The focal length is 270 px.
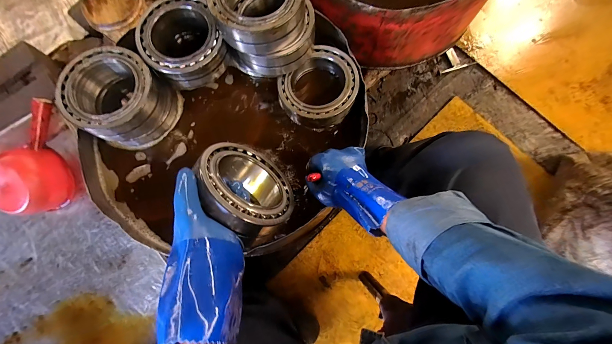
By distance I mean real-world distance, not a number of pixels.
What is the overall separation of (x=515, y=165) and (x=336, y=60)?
1.159 ft

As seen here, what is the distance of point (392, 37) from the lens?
60.6cm

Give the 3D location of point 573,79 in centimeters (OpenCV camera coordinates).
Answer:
(82.6, -28.5, 82.5)

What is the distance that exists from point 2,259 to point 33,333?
0.190 meters

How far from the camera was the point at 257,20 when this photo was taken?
0.429 metres

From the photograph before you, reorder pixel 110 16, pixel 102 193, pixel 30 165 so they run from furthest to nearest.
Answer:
pixel 110 16
pixel 30 165
pixel 102 193

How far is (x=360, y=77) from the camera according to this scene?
522 mm

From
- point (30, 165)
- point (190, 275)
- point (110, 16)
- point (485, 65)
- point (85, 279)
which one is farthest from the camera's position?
point (485, 65)

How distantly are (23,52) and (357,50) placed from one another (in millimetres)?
938

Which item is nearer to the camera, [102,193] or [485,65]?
[102,193]

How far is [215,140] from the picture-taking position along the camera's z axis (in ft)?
1.767

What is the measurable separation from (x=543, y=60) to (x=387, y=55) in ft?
1.908

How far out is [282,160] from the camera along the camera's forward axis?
537 mm

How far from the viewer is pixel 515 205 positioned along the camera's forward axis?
37.2 centimetres

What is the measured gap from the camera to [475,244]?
244mm

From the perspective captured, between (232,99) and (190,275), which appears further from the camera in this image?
(232,99)

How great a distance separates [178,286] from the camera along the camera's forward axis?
28.0 centimetres

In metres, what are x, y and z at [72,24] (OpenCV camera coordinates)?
(-0.784, -0.498, 0.899)

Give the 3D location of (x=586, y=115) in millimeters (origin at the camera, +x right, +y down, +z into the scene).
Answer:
(830, -169, 793)

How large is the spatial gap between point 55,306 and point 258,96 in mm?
671

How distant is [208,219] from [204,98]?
316mm

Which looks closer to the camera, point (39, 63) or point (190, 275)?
point (190, 275)

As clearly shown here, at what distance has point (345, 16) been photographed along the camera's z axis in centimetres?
59.5
